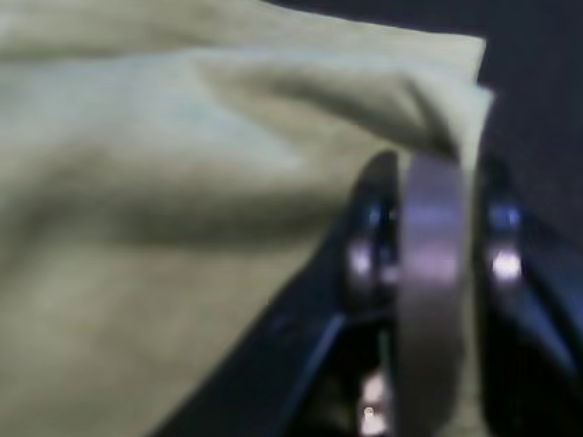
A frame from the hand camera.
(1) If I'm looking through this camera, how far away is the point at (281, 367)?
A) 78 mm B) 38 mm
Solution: A) 78 mm
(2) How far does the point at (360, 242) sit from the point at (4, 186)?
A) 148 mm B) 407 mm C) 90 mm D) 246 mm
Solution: C) 90 mm
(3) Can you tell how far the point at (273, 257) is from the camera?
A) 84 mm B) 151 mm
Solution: B) 151 mm
